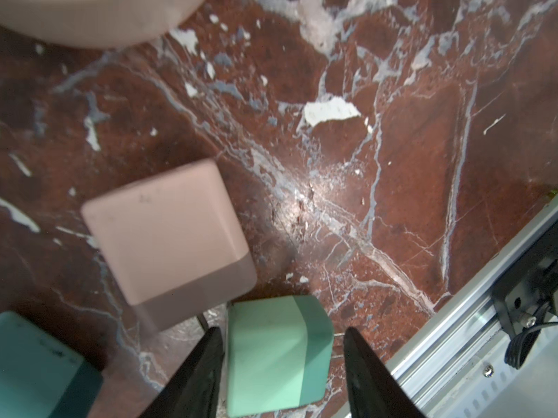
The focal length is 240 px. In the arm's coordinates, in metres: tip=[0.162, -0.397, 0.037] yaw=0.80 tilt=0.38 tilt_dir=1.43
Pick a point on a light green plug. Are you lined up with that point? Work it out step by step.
Light green plug: at (277, 354)
Where the gripper would land: (280, 338)
Error right in the picture: about -0.001 m
Error up in the picture: about -0.006 m
Picture right, in the arm's axes = (cos(yaw), sin(yaw)) = (cos(0.80), sin(0.80)) = (0.697, 0.717)
Picture up, in the arm's axes = (-sin(yaw), cos(yaw)) = (-0.717, 0.697)
Move = error right * picture right + error up * picture up = -0.001 * (0.697, 0.717) + (-0.006) * (-0.717, 0.697) = (0.004, -0.005) m
New position = tip + move = (0.162, -0.397) + (0.004, -0.005) = (0.166, -0.402) m
Length of the move = sqrt(0.004^2 + (-0.005)^2) = 0.006 m
Lined up (within 0.02 m)? 0.006 < 0.02, so yes
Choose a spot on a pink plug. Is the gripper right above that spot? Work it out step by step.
Pink plug: at (169, 235)
Where the gripper would land: (280, 338)
Error right in the picture: about -0.036 m
Error up in the picture: about 0.047 m
Picture right, in the arm's axes = (cos(yaw), sin(yaw)) = (cos(0.80), sin(0.80)) = (0.697, 0.717)
Picture up, in the arm's axes = (-sin(yaw), cos(yaw)) = (-0.717, 0.697)
Move = error right * picture right + error up * picture up = -0.036 * (0.697, 0.717) + 0.047 * (-0.717, 0.697) = (-0.059, 0.007) m
New position = tip + move = (0.162, -0.397) + (-0.059, 0.007) = (0.103, -0.390) m
Length of the move = sqrt((-0.059)^2 + 0.007^2) = 0.059 m
Lined up (within 0.02 m)? 0.059 >= 0.02, so no
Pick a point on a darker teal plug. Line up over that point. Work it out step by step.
Darker teal plug: at (17, 365)
Where the gripper would land: (280, 338)
Error right in the picture: about -0.086 m
Error up in the picture: about 0.008 m (measured in the arm's xy plane; from this camera angle, the point appears below the landing spot)
Picture right, in the arm's axes = (cos(yaw), sin(yaw)) = (cos(0.80), sin(0.80)) = (0.697, 0.717)
Picture up, in the arm's axes = (-sin(yaw), cos(yaw)) = (-0.717, 0.697)
Move = error right * picture right + error up * picture up = -0.086 * (0.697, 0.717) + 0.008 * (-0.717, 0.697) = (-0.066, -0.056) m
New position = tip + move = (0.162, -0.397) + (-0.066, -0.056) = (0.096, -0.453) m
Length of the move = sqrt((-0.066)^2 + (-0.056)^2) = 0.087 m
Already lined up (within 0.02 m)? 0.087 >= 0.02, so no
